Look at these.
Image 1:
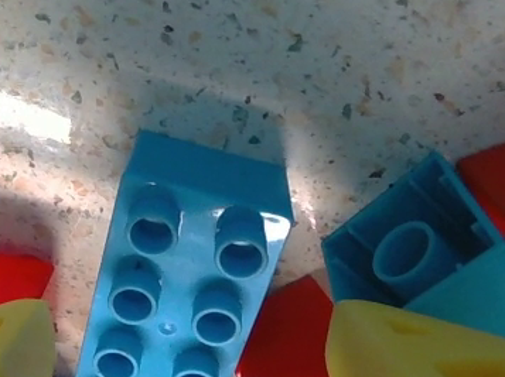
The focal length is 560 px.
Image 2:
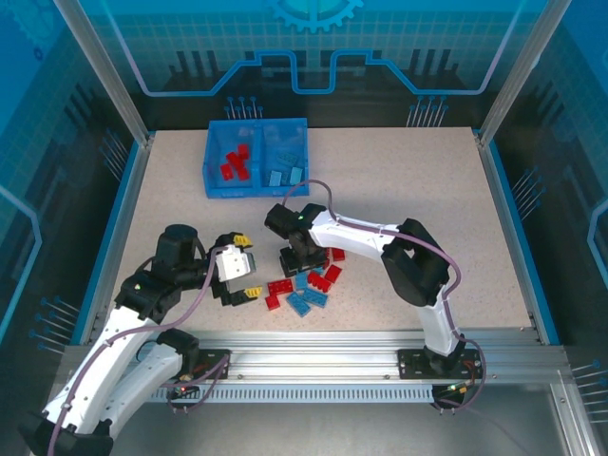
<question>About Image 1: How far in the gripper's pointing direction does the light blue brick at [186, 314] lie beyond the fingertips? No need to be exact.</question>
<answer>roughly 11 millimeters</answer>
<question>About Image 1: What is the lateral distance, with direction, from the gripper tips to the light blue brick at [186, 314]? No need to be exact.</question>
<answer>1 millimeter left</answer>
